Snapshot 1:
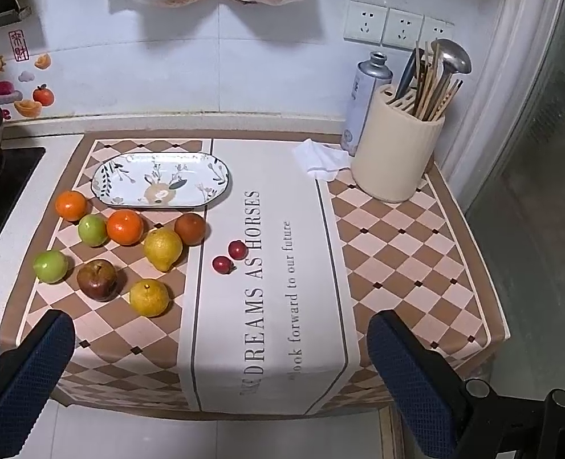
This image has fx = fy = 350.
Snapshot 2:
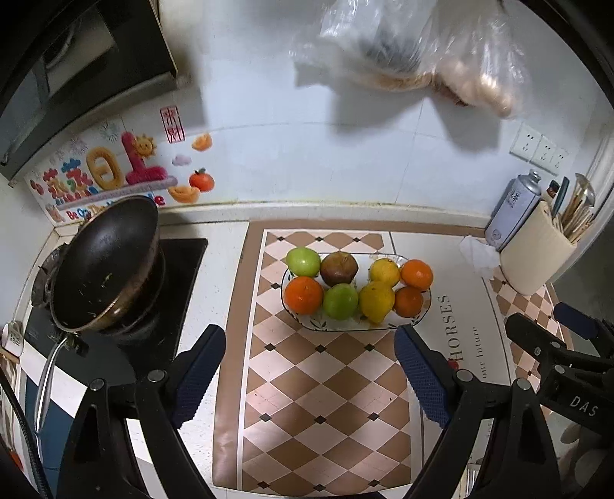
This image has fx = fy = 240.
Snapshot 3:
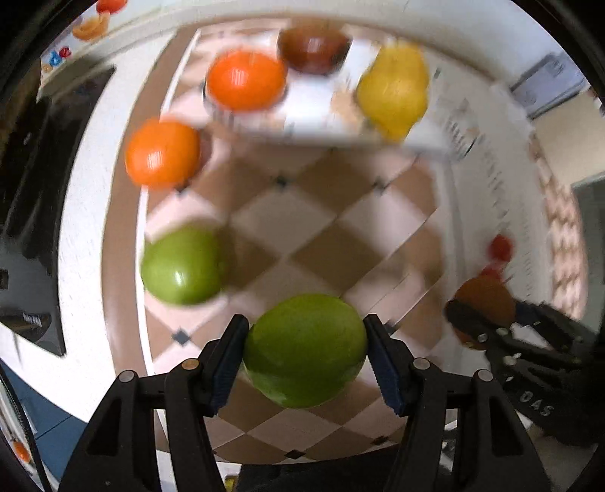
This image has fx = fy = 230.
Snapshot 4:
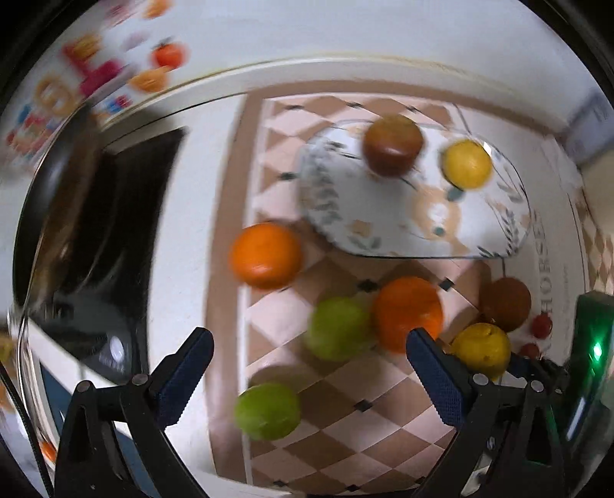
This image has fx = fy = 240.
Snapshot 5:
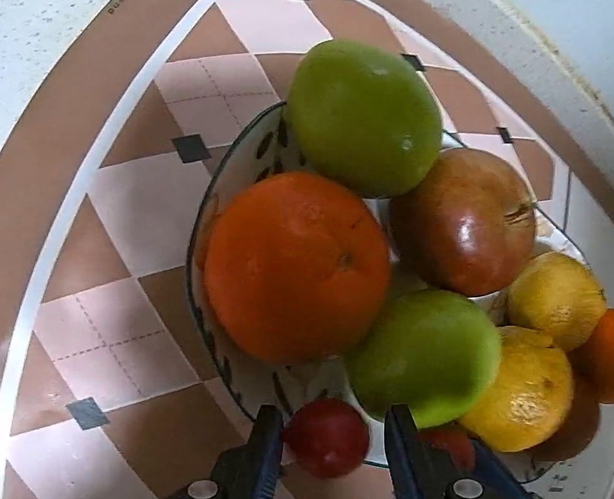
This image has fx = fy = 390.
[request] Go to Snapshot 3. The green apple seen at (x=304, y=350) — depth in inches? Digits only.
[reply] 3.4
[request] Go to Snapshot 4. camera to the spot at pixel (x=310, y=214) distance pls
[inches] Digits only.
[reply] 8.2
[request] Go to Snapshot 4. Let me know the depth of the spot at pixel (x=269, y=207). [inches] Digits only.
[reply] 9.6
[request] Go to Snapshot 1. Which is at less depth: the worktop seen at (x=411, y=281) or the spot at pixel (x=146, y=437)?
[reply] worktop seen at (x=411, y=281)
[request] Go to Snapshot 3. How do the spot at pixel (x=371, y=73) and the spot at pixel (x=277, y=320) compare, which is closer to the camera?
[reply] spot at pixel (x=277, y=320)
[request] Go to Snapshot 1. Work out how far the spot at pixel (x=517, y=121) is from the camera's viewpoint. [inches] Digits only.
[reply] 25.6
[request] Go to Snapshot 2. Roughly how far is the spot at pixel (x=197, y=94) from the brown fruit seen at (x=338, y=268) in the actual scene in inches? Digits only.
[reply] 15.9
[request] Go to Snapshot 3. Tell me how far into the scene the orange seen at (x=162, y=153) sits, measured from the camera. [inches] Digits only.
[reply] 5.1
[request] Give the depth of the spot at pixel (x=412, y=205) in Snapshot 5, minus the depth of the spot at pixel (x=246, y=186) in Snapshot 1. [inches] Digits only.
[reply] -22.0
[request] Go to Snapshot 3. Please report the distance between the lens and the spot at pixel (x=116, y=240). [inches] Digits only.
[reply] 6.2
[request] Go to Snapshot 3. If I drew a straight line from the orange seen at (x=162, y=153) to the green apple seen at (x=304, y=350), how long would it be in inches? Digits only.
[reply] 6.0
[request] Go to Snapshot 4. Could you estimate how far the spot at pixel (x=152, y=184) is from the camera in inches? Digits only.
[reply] 10.8
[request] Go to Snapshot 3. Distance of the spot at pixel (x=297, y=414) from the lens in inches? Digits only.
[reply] 6.5
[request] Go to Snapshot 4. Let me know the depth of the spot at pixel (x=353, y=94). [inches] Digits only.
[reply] 10.6
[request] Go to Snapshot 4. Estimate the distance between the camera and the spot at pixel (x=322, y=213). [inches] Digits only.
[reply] 8.5
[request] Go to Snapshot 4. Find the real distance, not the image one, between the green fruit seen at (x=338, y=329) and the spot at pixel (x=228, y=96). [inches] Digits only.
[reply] 15.0
